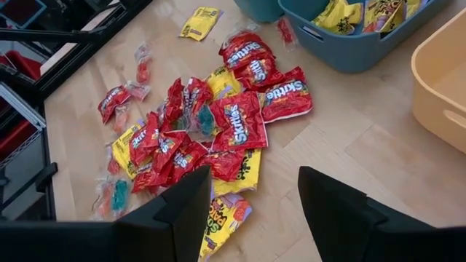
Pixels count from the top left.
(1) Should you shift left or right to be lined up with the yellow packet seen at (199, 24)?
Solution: left
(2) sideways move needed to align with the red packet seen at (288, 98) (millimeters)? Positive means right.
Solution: 60
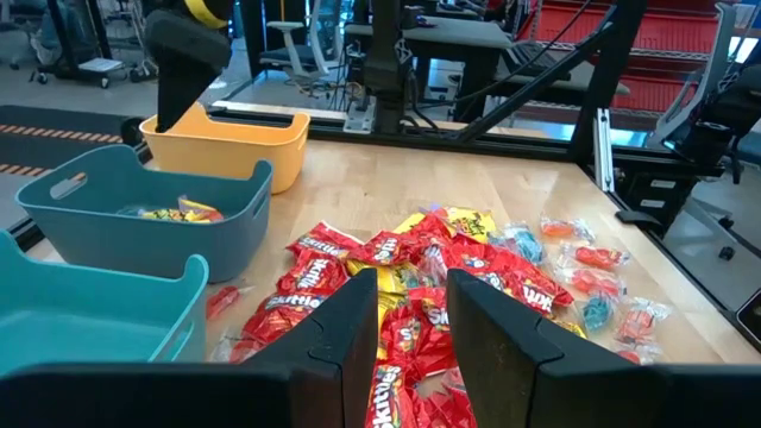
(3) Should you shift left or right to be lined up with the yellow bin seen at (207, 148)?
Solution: left
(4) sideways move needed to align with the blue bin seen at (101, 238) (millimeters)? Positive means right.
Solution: -257
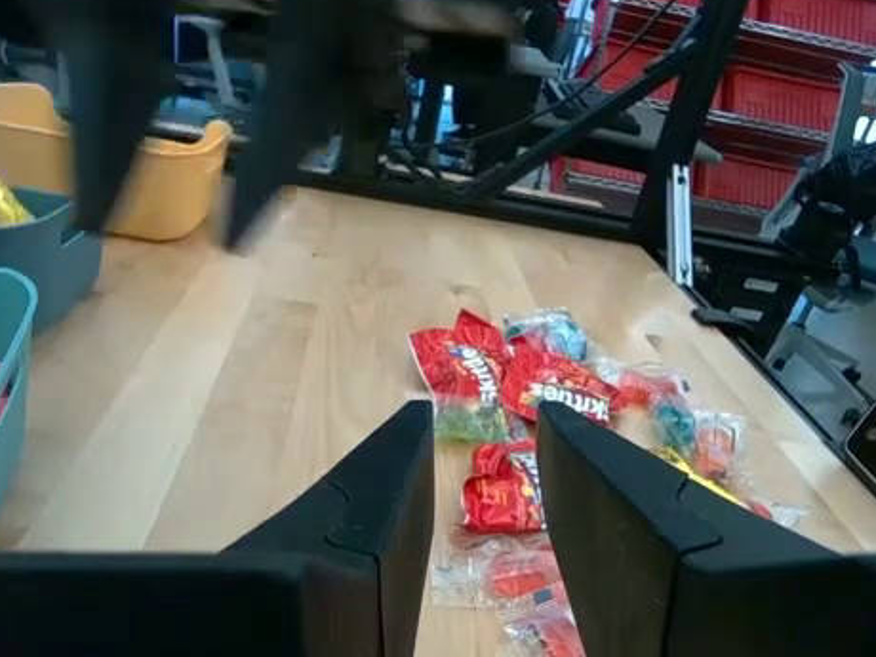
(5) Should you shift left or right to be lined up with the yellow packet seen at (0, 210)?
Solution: left
